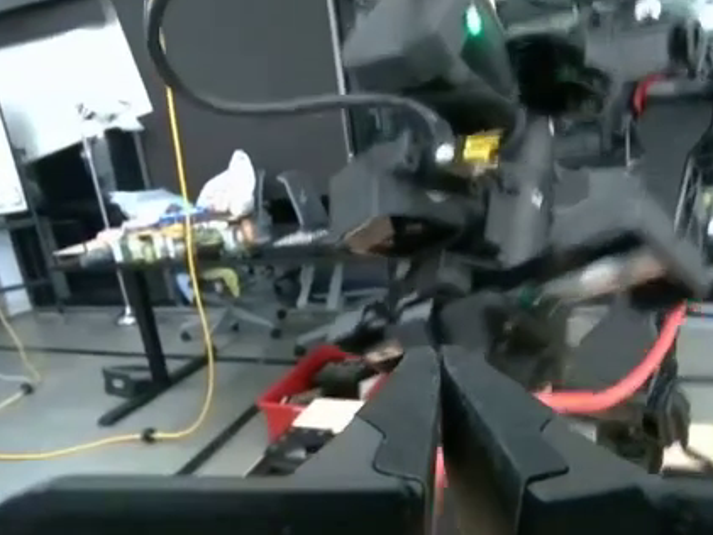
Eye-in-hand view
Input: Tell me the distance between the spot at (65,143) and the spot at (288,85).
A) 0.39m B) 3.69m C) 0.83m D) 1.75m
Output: D) 1.75m
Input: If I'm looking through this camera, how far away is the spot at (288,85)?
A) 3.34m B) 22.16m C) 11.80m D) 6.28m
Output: A) 3.34m
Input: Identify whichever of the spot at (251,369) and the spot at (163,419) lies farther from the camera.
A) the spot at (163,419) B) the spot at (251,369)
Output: B) the spot at (251,369)
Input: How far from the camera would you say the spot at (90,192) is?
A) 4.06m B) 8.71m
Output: A) 4.06m
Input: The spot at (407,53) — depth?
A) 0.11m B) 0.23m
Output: B) 0.23m
